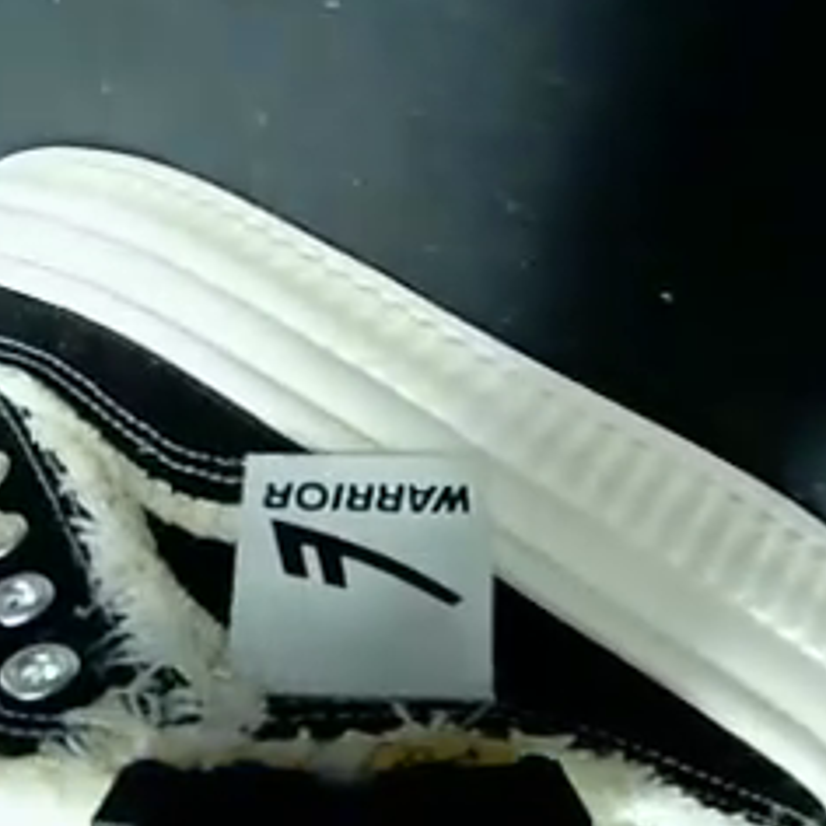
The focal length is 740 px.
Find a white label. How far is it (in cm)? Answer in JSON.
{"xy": [365, 547], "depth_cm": 10.4}
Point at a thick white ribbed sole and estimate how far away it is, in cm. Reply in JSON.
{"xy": [684, 565], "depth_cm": 9.2}
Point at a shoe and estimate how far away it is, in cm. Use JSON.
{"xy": [117, 327], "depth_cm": 12.8}
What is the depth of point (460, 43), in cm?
8.1
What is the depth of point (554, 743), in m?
0.088
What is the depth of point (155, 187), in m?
0.134
